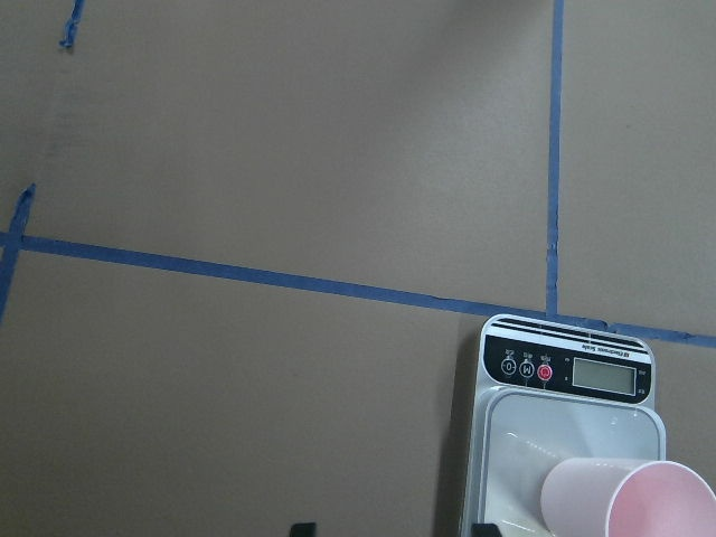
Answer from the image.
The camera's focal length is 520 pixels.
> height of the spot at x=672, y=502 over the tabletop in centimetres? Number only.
9.5
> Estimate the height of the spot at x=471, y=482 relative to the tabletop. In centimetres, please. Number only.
2.3
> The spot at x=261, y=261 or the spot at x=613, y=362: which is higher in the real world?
spot at x=613, y=362
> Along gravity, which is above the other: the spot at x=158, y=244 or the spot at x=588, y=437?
spot at x=588, y=437
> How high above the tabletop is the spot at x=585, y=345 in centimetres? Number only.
2.1
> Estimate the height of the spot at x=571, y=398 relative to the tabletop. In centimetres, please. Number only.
3.2
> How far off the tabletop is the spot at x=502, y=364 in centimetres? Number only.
1.9
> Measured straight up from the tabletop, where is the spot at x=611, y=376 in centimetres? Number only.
2.1
